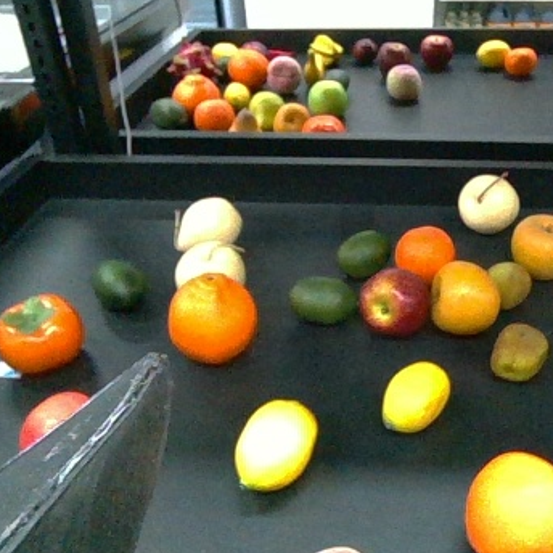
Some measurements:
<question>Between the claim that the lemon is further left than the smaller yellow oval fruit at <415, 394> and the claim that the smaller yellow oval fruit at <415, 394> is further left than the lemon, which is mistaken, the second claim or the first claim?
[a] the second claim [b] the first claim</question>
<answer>a</answer>
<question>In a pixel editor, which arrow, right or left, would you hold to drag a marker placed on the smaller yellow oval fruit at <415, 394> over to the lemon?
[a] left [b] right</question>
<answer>a</answer>
